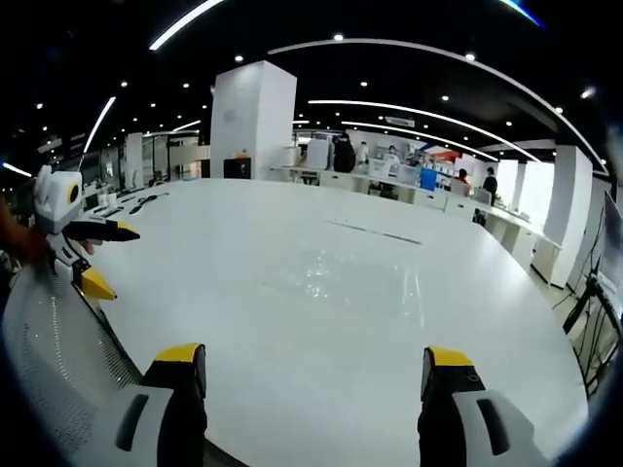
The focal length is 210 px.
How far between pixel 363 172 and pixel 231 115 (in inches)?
78.91

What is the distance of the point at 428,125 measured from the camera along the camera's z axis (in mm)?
4402

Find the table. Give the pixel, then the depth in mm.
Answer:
(292, 341), 225 mm

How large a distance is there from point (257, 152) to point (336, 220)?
2.224 m

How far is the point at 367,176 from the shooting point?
217.8cm

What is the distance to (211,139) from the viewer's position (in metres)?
2.525

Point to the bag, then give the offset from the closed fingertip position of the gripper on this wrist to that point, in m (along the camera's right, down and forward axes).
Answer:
[344, 277], offset (0.045, -0.008, 0.228)

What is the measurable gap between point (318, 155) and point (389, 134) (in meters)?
4.242

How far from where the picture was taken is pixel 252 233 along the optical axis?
507 millimetres

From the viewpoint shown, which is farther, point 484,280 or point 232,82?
point 232,82

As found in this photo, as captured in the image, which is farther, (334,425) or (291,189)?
(291,189)

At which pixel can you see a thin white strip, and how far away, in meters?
(376, 232), 0.581 meters

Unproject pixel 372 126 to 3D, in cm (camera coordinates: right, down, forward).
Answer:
(176.4, -362.7, 505.2)

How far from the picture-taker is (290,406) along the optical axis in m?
0.150

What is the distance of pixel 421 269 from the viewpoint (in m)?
0.403

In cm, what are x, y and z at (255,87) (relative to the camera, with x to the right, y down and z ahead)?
(-74.6, -217.1, 201.0)

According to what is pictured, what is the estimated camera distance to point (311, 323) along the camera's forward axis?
0.833 feet

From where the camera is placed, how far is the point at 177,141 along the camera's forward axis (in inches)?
176.38

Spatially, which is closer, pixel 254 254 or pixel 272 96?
pixel 254 254

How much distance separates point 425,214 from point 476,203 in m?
2.070
